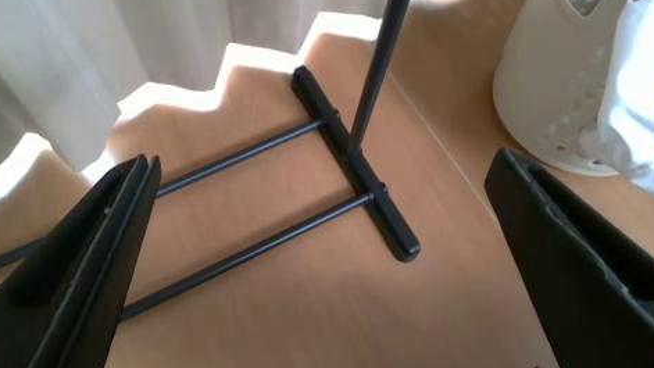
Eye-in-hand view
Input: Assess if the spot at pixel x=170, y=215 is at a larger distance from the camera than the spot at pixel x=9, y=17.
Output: Yes
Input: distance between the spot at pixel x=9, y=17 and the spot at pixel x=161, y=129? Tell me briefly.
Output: Estimated: 34.9 centimeters.
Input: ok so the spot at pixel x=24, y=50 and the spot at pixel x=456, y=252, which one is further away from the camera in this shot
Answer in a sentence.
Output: My answer is the spot at pixel x=456, y=252.
